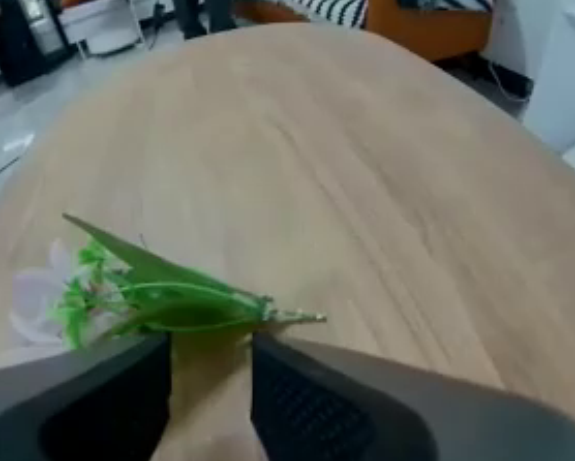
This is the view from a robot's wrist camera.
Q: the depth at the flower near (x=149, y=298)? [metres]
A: 0.128 m.
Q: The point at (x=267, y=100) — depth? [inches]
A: 11.7 in.
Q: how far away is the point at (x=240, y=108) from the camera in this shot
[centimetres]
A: 29.0 cm.
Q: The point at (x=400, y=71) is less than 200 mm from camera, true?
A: No.
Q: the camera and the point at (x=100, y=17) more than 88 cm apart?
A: Yes.
